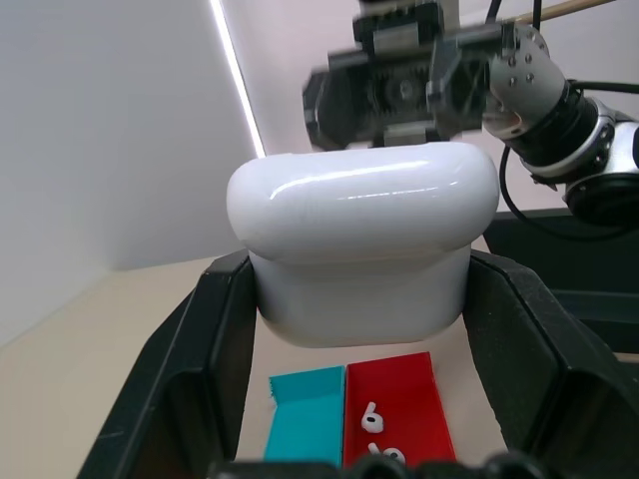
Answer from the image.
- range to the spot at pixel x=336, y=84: 15.8cm
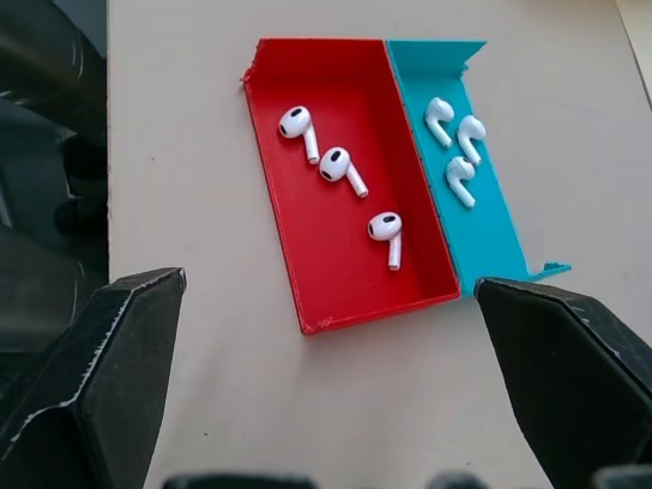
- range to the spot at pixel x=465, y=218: 27.8cm
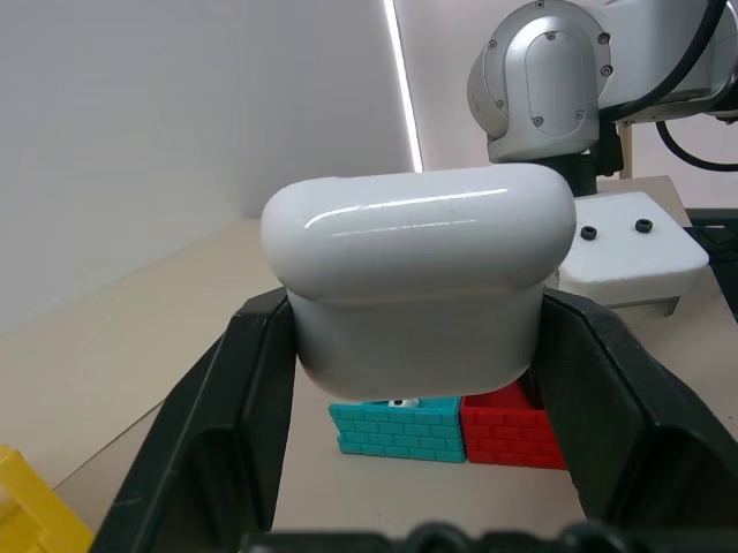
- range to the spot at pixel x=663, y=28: 20.3cm
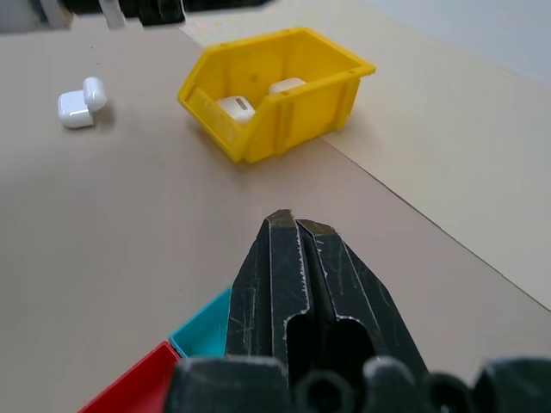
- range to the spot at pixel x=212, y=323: 21.7cm
